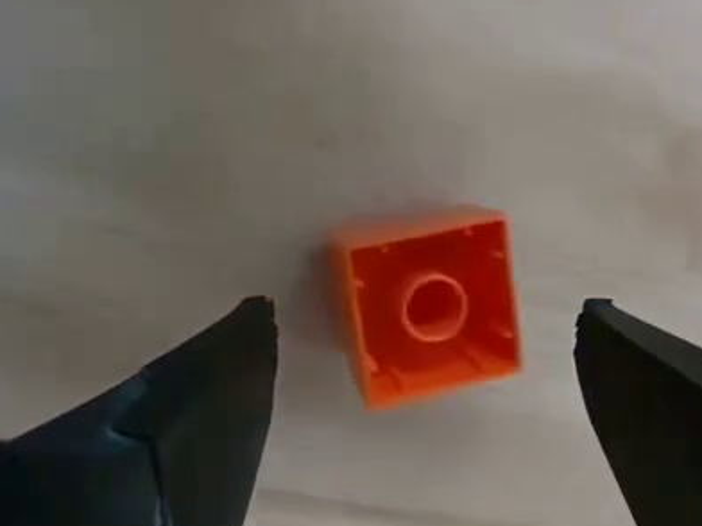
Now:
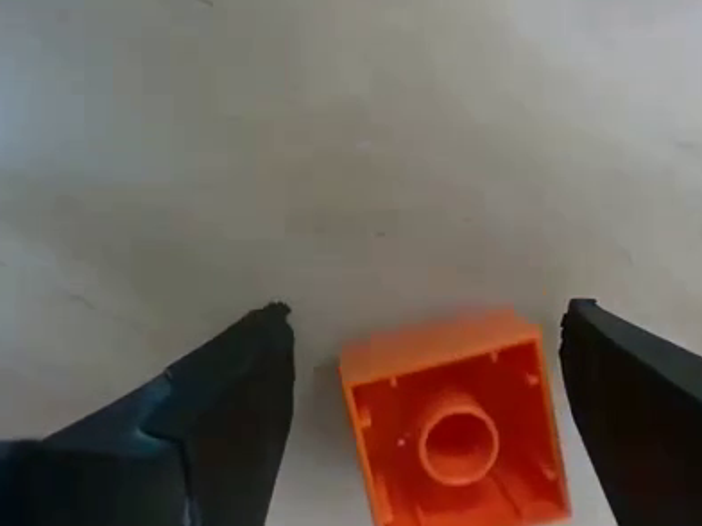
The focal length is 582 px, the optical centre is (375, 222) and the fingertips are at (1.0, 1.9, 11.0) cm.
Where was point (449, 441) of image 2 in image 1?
[427, 306]
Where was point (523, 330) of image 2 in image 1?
[490, 213]
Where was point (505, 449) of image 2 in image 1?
[472, 313]
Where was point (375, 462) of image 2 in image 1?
[364, 320]
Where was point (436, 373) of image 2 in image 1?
[418, 243]
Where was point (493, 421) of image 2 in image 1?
[463, 287]
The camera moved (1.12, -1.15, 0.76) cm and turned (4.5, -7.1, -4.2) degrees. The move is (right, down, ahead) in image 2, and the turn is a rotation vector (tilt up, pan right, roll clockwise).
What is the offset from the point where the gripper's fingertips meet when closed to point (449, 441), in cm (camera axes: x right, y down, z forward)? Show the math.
Match in image 1: (427, 306)
Lens distortion: small
Without the rotation = (427, 306) rotated by (-4.5, 7.1, 4.2) degrees = (494, 362)
Disparity in y = 362 - 441 = -79 px
Pixels from centre = 362 - 222 = 140 px
Depth = (focal length × move down - pixels from centre × move ahead) / disparity = (582 × (-1.15) - 140 × 0.76) / (-79) = (-669.3 - 106.4) / (-79) = -775.7 / (-79) = 9.8 cm
Right of the camera = (x - centre x) × depth / focal length = (449 - 375) × 9.8 / 582 = 1.2 cm
Down from the camera = (y - centre y) × depth / focal length = (441 - 222) × 9.8 / 582 = 3.7 cm
From the fingertips = (right, down, depth) - fingertips = (1.2, 3.7, 9.8) - (1.0, 1.9, 11.0) = (0.2, 1.8, -1.2) cm
Would closing now pinch that exact spot? maybe
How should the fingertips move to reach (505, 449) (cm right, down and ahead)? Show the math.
Match in image 1: (472, 313)
Lens distortion: small
Without the rotation = (472, 313) rotated by (-4.5, 7.1, 4.2) degrees = (541, 374)
Disparity in y = 374 - 449 = -75 px
Pixels from centre = 374 - 222 = 152 px
Depth = (focal length × move down - pixels from centre × move ahead) / disparity = (582 × (-1.15) - 152 × 0.76) / (-75) = (-669.3 - 115.52) / (-75) = -784.82 / (-75) = 10.5 cm
Right of the camera = (x - centre x) × depth / focal length = (505 - 375) × 10.5 / 582 = 2.3 cm
Down from the camera = (y - centre y) × depth / focal length = (449 - 222) × 10.5 / 582 = 4.1 cm
From the fingertips = (right, down, depth) - fingertips = (2.3, 4.1, 10.5) - (1.0, 1.9, 11.0) = (1.3, 2.2, -0.5) cm
Would closing now pinch that exact spot? no
